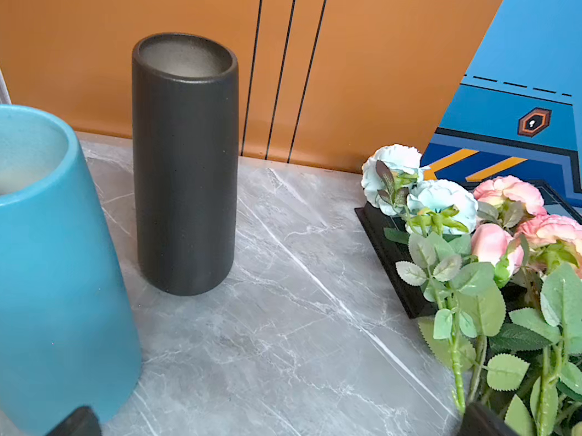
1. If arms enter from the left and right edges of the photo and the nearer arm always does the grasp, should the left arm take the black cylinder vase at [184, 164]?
yes
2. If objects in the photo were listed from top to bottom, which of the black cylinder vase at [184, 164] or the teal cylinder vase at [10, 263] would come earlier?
the black cylinder vase
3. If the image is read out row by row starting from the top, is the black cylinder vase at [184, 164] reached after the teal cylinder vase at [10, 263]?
no
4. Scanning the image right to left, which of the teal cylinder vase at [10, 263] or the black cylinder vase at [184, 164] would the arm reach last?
the teal cylinder vase
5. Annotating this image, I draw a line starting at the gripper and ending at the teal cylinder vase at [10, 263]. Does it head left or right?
left
